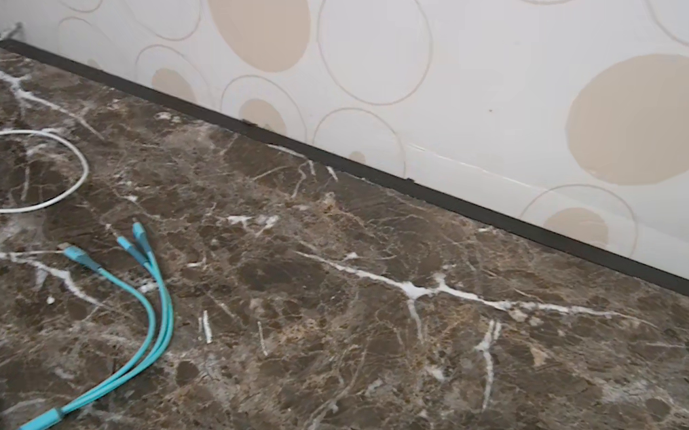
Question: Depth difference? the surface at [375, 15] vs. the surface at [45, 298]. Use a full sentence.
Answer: Seen from the camera, the surface at [375, 15] lies further off than the surface at [45, 298] by about 0.055 metres.

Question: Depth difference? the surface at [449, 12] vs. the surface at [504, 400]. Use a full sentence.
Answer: Seen from the camera, the surface at [449, 12] lies further off than the surface at [504, 400] by about 0.064 metres.

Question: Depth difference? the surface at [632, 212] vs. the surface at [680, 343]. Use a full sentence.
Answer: Seen from the camera, the surface at [632, 212] lies further off than the surface at [680, 343] by about 0.059 metres.

